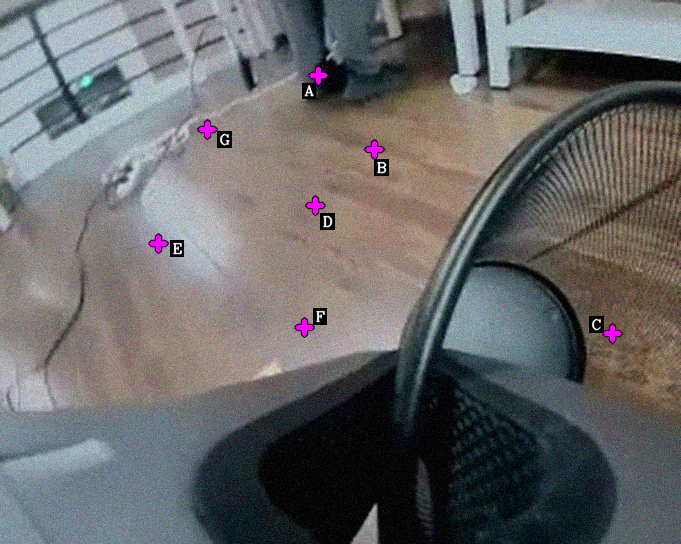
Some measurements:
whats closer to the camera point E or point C Point C.
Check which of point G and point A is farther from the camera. Point G.
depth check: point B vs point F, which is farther Point B.
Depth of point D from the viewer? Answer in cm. 67.0 centimetres.
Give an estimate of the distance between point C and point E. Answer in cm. 85.7 centimetres.
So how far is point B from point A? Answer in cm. 51.5 centimetres.
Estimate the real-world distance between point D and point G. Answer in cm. 82.8 centimetres.
